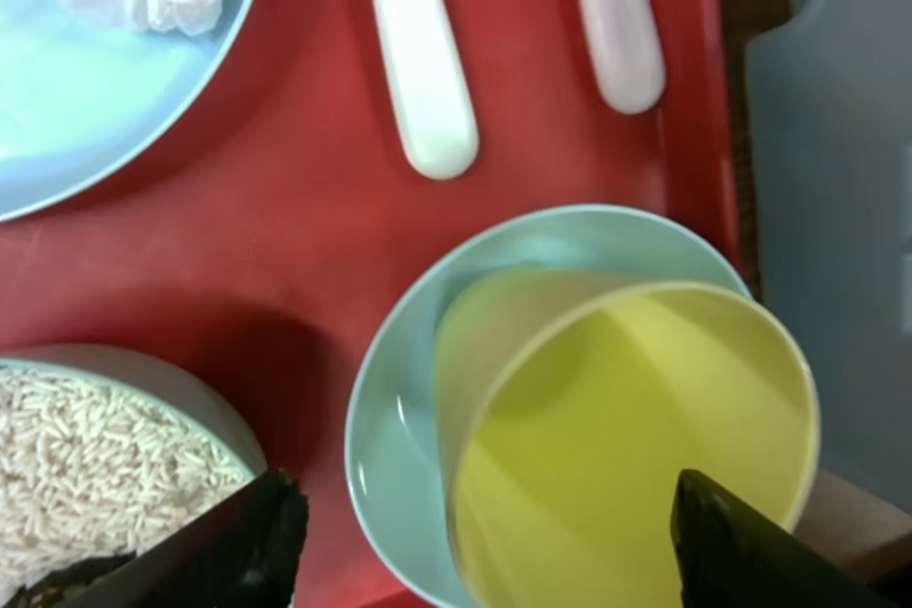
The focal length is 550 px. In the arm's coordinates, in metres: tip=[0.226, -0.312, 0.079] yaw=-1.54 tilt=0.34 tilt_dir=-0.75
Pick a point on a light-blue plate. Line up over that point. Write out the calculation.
Light-blue plate: at (70, 90)
Going straight down, the gripper lands at: (427, 369)
Error right in the image ≈ -0.088 m
Error up in the image ≈ 0.077 m
Image right, in the arm's axes = (cos(yaw), sin(yaw)) = (cos(-1.54), sin(-1.54)) = (0.031, -1.000)
Image up, in the arm's axes = (-sin(yaw), cos(yaw)) = (1.000, 0.031)
Move = error right · image right + error up · image up = -0.088 · (0.031, -1.000) + 0.077 · (1.000, 0.031) = (0.074, 0.090) m
Goal = tip + move = (0.226, -0.312) + (0.074, 0.090) = (0.300, -0.222) m
Distance to move = √(0.074² + 0.090²) = 0.117 m
Already lined up (within 0.02 m)? 0.117 ≥ 0.02, so no
